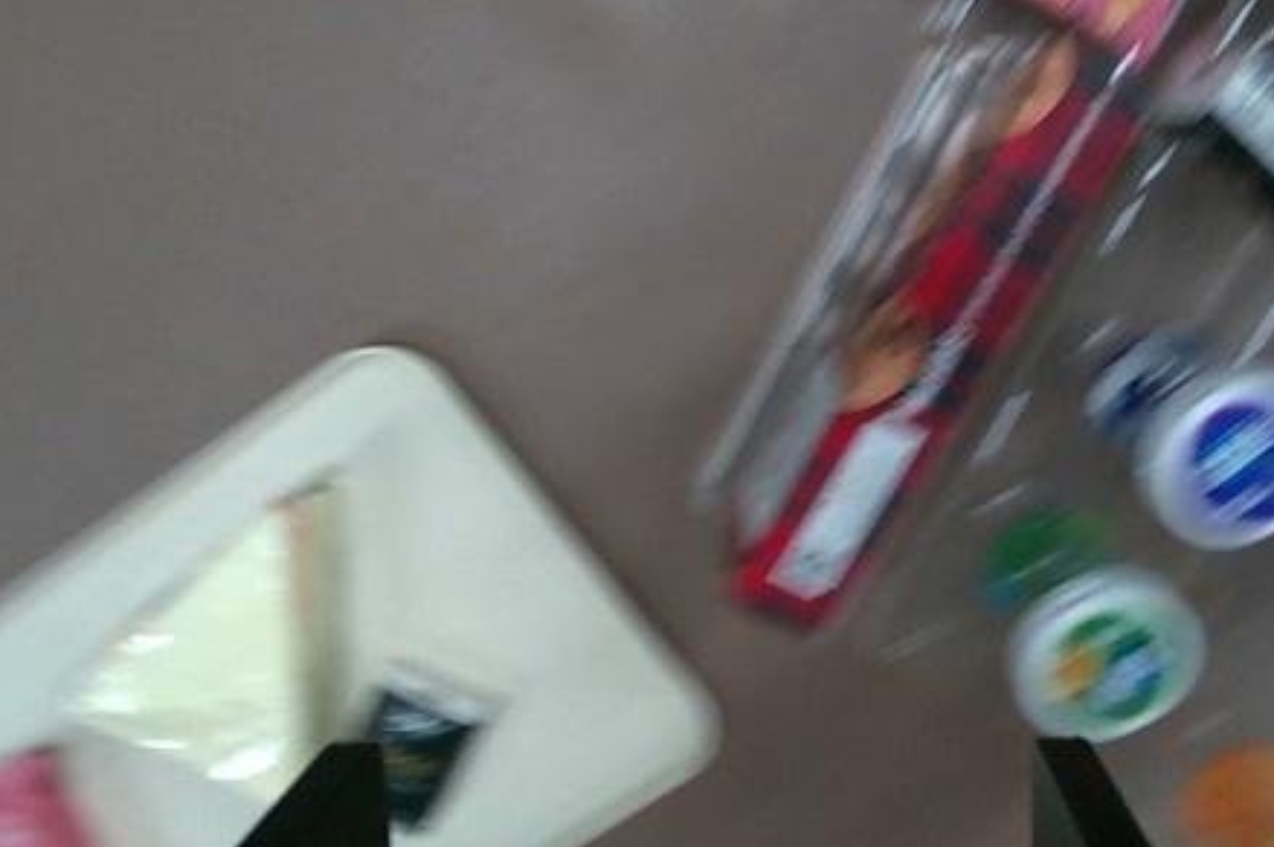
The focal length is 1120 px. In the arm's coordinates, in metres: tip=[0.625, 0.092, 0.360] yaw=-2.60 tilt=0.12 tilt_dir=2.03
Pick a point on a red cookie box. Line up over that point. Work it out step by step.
Red cookie box: pixel (938, 323)
Going straight down, the gripper lands at: (779, 292)
Offset right in the picture ≈ 0.060 m
Offset up in the picture ≈ 0.007 m, ignoring height (the point only appears below the landing spot because of the viewpoint)
Picture right, in the arm's axes = (cos(yaw), sin(yaw)) = (cos(-2.60), sin(-2.60)) = (-0.857, -0.516)
Picture up, in the arm's axes = (-sin(yaw), cos(yaw)) = (0.516, -0.857)
Move = offset right × picture right + offset up × picture up = 0.060 × (-0.857, -0.516) + 0.007 × (0.516, -0.857) = (-0.048, -0.037) m
New position = tip + move = (0.625, 0.092) + (-0.048, -0.037) = (0.577, 0.055) m
Length of the move = √((-0.048)² + (-0.037)²) = 0.061 m
Lined up before moving (within 0.02 m)? 0.061 ≥ 0.02, so no
